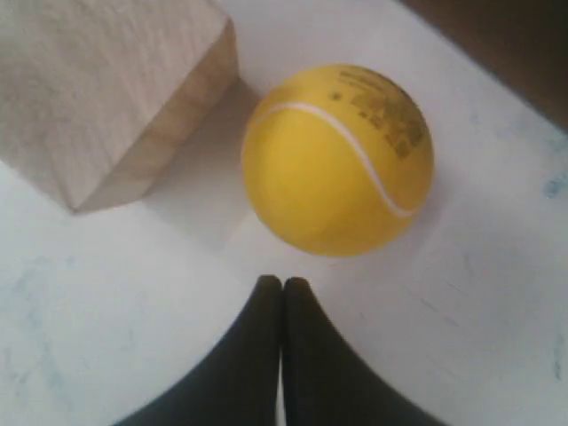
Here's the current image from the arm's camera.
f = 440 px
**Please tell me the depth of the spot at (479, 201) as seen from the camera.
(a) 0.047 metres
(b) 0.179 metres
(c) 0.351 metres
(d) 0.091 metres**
b

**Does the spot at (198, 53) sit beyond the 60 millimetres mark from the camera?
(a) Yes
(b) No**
a

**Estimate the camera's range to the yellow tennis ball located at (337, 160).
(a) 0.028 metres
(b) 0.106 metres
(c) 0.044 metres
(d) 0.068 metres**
b

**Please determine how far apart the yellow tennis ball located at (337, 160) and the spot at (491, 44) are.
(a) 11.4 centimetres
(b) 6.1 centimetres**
a

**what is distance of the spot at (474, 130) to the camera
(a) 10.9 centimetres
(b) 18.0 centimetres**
b

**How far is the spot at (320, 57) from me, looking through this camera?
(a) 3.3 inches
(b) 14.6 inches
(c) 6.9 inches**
c

